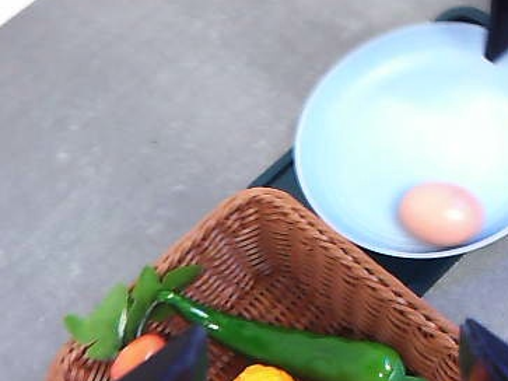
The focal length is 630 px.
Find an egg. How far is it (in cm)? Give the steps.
Pixel: (441, 213)
Edge pixels: (399, 214), (483, 214)
Size in the image = 483 - 399 = 84 px
Physical size: about 5.9 cm
Distance from the camera = focal length * physical size / size in the image = 630 * 5.9 / 84 = 44.2 cm
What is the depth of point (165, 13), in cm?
67.3
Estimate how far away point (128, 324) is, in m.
0.401
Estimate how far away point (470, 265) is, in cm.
44.6
